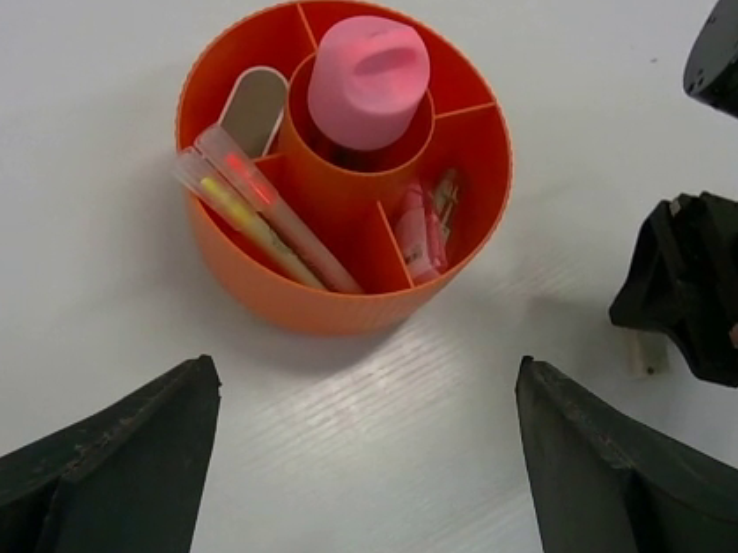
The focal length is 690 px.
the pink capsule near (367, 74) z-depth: 25.4 centimeters
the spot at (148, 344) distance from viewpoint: 35.0 centimeters
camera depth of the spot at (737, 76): 23.1 centimeters
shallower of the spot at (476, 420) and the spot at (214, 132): the spot at (214, 132)
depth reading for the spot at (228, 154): 27.7 centimeters
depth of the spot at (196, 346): 35.4 centimeters
